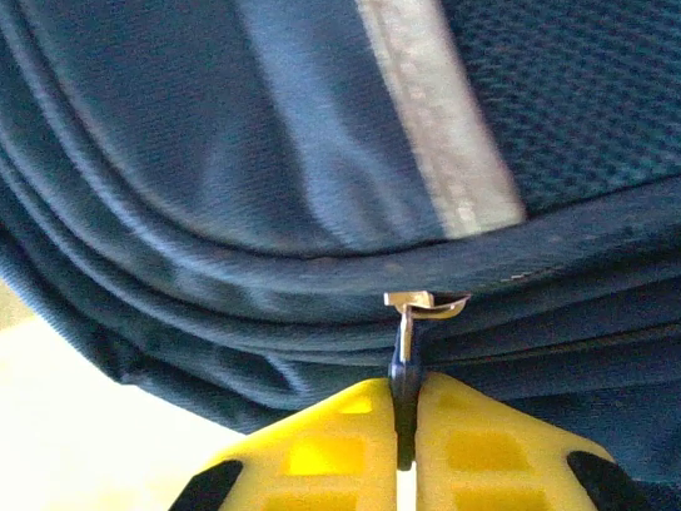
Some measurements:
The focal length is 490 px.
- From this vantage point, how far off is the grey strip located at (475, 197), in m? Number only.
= 0.068
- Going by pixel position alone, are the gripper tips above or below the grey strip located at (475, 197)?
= below
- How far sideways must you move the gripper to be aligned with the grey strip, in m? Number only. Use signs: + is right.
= 0.010
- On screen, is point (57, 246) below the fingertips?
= no
